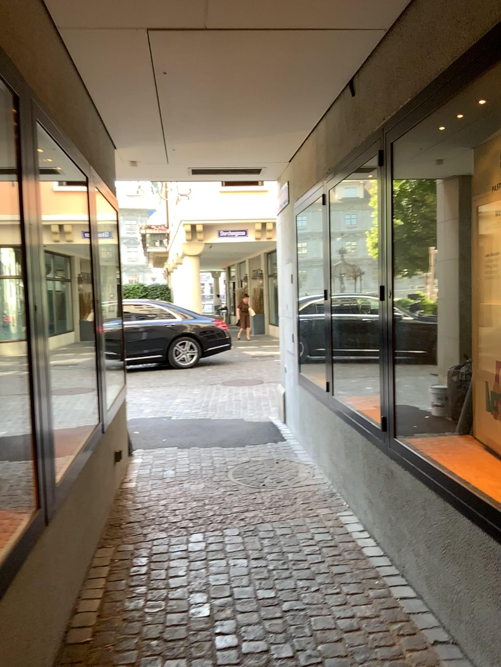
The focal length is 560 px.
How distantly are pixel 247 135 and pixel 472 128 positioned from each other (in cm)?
197

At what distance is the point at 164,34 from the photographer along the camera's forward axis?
2557 mm

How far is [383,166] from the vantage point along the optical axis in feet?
9.48

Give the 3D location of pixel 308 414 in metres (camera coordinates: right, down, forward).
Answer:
(0.45, 0.66, 4.45)

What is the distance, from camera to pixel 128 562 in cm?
291

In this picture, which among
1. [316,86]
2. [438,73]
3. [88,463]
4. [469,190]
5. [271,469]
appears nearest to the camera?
[438,73]

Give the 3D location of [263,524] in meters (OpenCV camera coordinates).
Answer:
(0.07, 1.16, 3.36)

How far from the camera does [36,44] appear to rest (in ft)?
6.99

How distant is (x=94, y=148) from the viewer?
3.40 metres

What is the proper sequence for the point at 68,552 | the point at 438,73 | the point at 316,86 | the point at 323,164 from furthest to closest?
the point at 323,164, the point at 316,86, the point at 68,552, the point at 438,73

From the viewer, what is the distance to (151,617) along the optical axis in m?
2.43

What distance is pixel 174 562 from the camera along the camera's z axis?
9.51 feet

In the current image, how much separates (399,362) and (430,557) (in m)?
0.93

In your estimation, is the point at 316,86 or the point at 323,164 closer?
the point at 316,86

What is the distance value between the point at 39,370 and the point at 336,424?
88.2 inches

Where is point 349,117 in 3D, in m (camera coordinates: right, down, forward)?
(0.57, -1.26, 3.27)

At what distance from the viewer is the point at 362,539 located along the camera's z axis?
3.09m

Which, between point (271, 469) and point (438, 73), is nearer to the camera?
point (438, 73)

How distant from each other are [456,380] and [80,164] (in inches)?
91.8

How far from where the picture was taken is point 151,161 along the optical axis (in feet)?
16.3

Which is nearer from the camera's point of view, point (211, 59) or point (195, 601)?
point (195, 601)

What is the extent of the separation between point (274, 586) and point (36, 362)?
153cm

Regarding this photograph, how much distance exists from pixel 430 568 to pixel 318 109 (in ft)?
9.04
